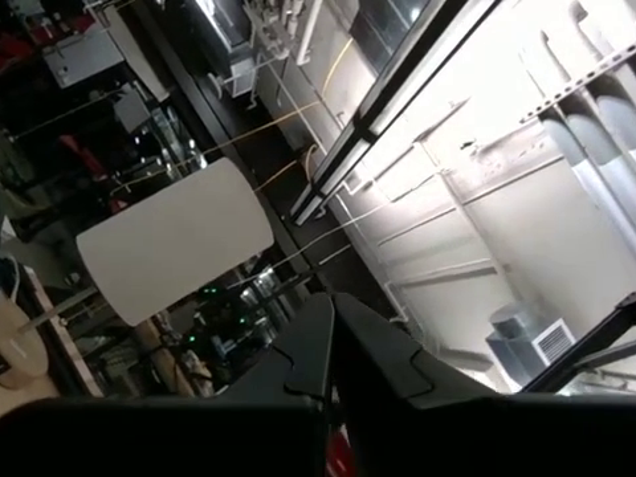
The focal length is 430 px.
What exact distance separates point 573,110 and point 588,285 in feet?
4.256

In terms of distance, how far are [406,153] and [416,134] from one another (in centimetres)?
28.0

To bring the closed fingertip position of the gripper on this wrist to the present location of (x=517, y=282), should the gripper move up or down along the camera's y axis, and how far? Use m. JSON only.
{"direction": "down", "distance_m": 0.315}

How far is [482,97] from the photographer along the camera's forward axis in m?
2.656

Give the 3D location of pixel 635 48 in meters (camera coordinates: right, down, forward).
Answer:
(1.114, -0.670, 1.589)

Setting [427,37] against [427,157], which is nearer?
[427,37]

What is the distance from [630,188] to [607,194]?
111 mm

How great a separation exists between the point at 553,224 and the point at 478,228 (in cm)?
66.5

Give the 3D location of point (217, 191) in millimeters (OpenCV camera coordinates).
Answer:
(-149, -69, 625)

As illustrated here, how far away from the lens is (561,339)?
3146 mm

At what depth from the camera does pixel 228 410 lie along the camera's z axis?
0.036m

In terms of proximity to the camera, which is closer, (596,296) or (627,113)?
(627,113)

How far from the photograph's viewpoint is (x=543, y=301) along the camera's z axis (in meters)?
3.167

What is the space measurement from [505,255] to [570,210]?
757mm

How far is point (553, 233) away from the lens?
9.164 ft

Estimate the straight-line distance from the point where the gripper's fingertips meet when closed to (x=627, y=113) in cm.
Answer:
208.9

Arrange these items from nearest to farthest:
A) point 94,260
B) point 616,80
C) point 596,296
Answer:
1. point 94,260
2. point 616,80
3. point 596,296

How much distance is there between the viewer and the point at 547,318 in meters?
3.205

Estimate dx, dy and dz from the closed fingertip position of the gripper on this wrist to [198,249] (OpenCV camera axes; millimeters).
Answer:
(-181, -3, 516)

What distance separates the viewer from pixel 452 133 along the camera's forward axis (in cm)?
307.4

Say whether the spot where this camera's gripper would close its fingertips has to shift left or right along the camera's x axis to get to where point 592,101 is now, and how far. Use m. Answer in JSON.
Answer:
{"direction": "right", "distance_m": 1.110}

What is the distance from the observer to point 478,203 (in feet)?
10.661

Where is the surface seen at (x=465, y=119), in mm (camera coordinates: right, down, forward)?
(964, -779, 2895)

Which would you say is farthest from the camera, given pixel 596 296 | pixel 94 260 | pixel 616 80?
pixel 596 296

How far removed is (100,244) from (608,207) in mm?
2097

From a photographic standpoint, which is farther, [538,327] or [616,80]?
[538,327]

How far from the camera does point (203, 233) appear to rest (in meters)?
0.626
